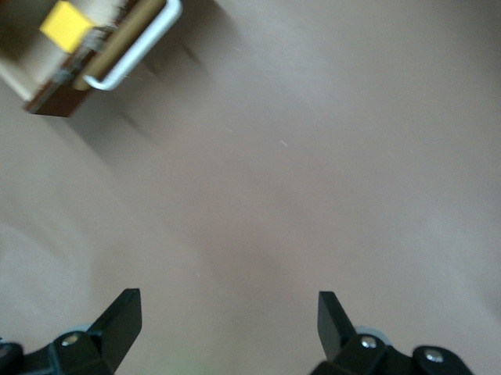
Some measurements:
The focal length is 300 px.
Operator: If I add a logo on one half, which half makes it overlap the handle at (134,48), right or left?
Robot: left
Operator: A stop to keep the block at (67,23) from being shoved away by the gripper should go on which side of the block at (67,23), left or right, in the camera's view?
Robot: left
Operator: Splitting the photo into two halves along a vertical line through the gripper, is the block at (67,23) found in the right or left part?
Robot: left
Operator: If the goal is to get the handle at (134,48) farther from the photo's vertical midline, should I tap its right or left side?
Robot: right
